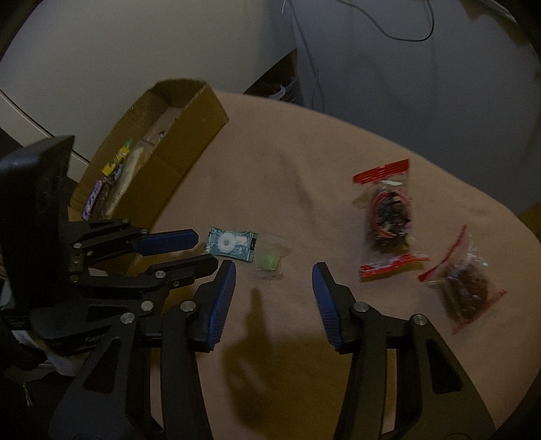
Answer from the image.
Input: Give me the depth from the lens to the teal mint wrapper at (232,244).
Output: approx. 0.183 meters
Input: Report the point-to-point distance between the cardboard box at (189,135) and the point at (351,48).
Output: approx. 0.511 meters
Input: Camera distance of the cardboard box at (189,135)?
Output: approx. 0.206 meters
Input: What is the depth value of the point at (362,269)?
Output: approx. 0.145 meters
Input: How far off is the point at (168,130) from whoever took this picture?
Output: approx. 0.179 meters
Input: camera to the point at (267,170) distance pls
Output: approx. 0.203 meters
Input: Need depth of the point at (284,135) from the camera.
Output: approx. 0.213 meters
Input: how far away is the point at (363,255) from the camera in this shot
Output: approx. 0.152 meters
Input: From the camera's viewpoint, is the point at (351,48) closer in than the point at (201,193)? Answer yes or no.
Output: no
